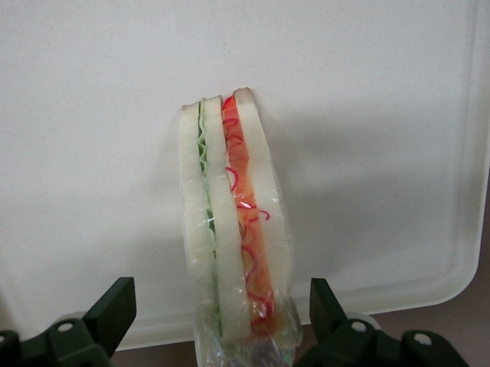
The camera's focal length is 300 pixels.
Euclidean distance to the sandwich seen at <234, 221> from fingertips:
4.2 cm
